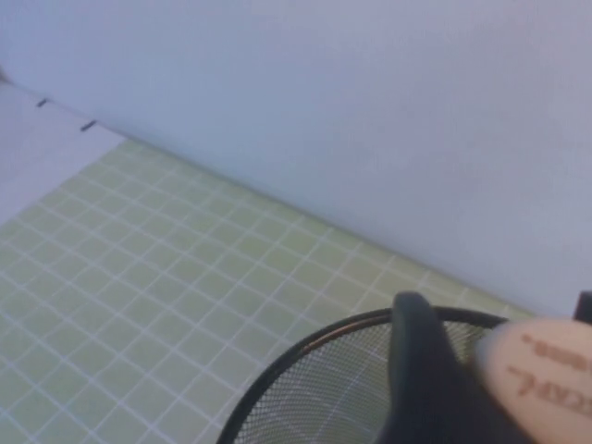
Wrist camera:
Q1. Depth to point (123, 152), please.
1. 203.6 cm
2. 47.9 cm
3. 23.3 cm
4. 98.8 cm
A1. 4.

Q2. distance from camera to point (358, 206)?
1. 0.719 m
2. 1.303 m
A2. 1.

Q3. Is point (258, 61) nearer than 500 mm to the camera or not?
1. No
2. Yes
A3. 1.

